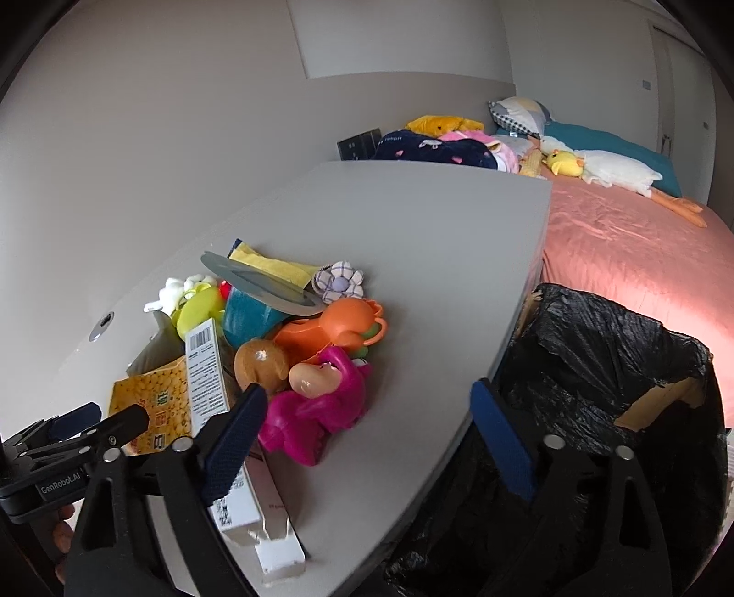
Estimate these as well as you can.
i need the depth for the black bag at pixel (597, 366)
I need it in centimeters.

approximately 29.8 centimeters

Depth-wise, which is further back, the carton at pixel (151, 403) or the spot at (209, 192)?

the spot at (209, 192)

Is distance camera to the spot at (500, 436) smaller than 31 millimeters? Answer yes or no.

no

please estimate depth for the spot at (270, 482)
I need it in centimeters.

approximately 12.0 centimeters

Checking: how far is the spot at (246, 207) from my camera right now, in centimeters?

approximately 47.4 centimeters

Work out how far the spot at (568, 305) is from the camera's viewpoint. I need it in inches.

approximately 11.5 inches

